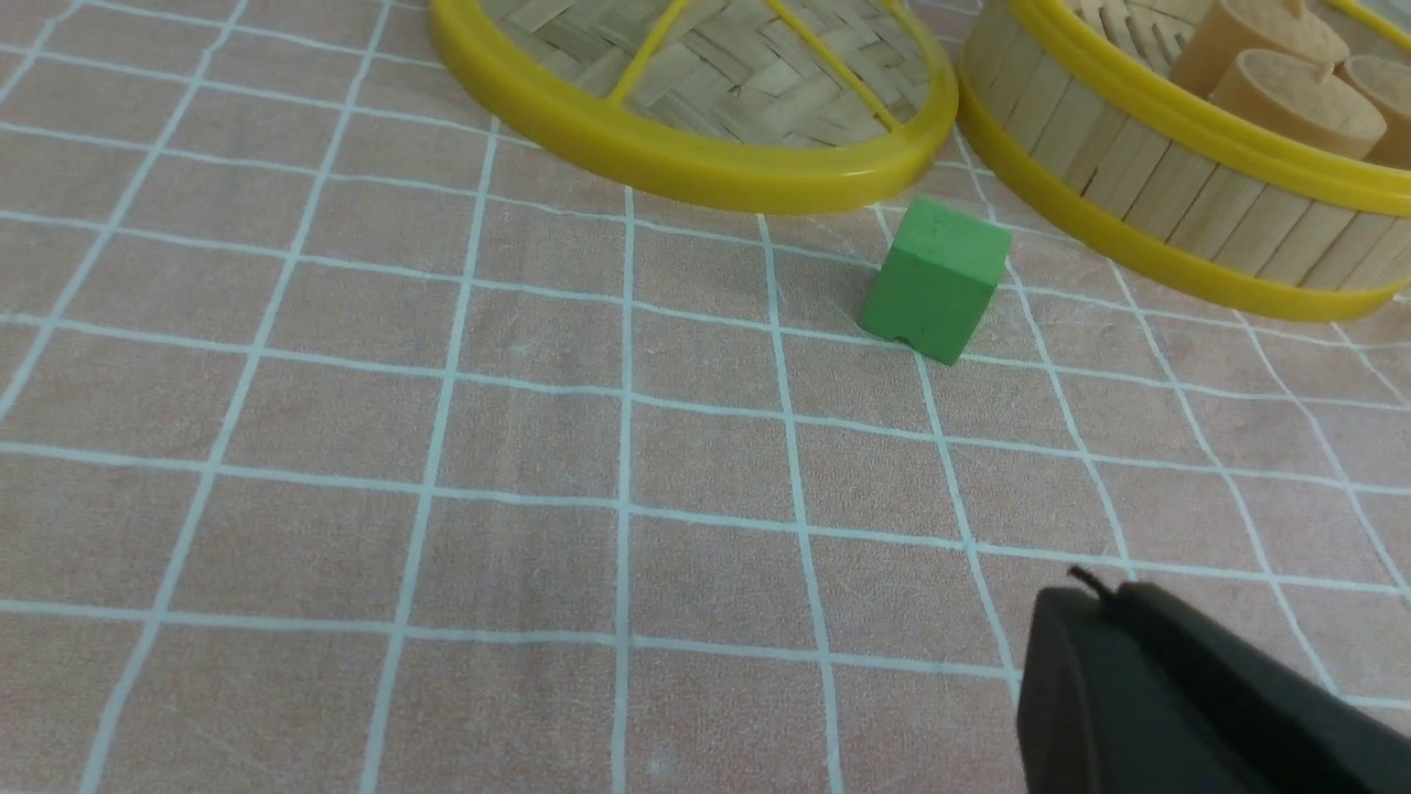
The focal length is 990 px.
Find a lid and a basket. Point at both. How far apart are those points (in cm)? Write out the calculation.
Lid: pixel (684, 100), depth ≈ 36.1 cm
Basket: pixel (1191, 210), depth ≈ 37.5 cm
Difference across the image ≈ 19.3 cm
Depth difference = 37.5 − 36.1 = 1.4 cm
Total distance = √(difference across the image² + depth difference²) = √(19.3² + 1.4²) = 19.4 cm
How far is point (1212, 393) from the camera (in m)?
0.354
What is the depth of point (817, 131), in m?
0.374
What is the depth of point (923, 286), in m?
0.314
